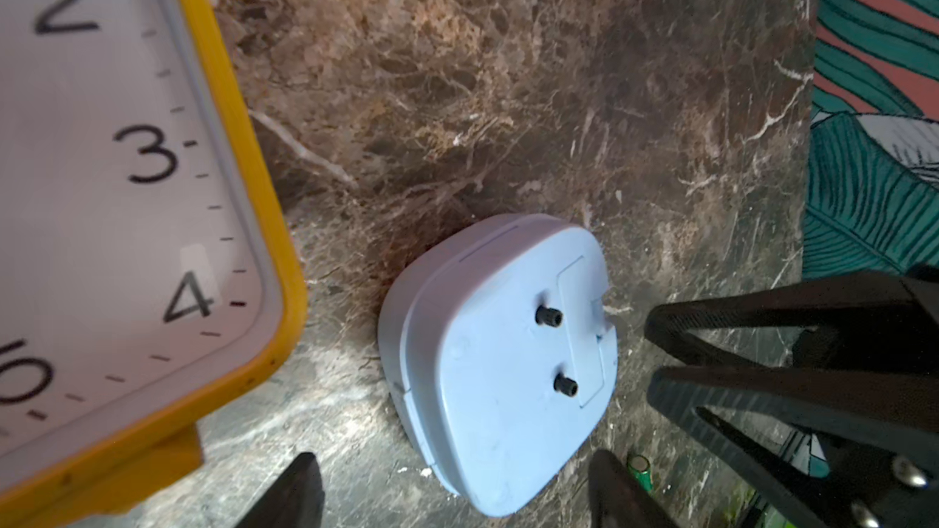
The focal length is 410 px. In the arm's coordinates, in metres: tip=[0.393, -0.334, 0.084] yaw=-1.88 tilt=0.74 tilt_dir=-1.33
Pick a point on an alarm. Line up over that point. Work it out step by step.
Alarm: pixel (91, 283)
Spot straight below the gripper: (342, 378)
Gap right in the picture ≈ -0.062 m
Gap up in the picture ≈ 0.045 m
Picture right, in the arm's axes = (cos(yaw), sin(yaw)) = (cos(-1.88), sin(-1.88)) = (-0.304, -0.953)
Picture up, in the arm's axes = (-sin(yaw), cos(yaw)) = (0.953, -0.304)
Move = gap right · picture right + gap up · picture up = -0.062 · (-0.304, -0.953) + 0.045 · (0.953, -0.304) = (0.062, 0.045) m
Goal = tip + move = (0.393, -0.334) + (0.062, 0.045) = (0.455, -0.289) m
Distance to move = √(0.062² + 0.045²) = 0.077 m
Lined up to begin with (within 0.02 m)? 0.077 ≥ 0.02, so no
